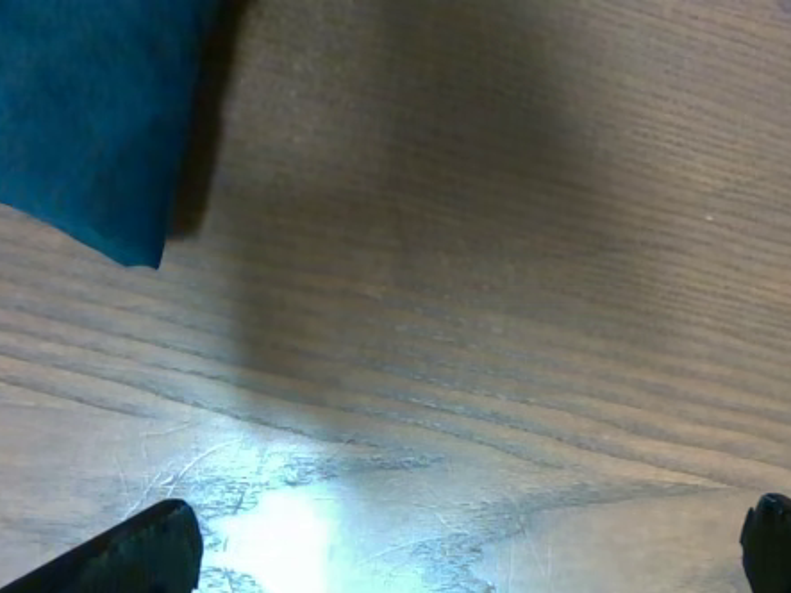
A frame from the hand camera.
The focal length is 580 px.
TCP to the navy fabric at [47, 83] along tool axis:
3 in
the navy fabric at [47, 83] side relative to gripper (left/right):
Left
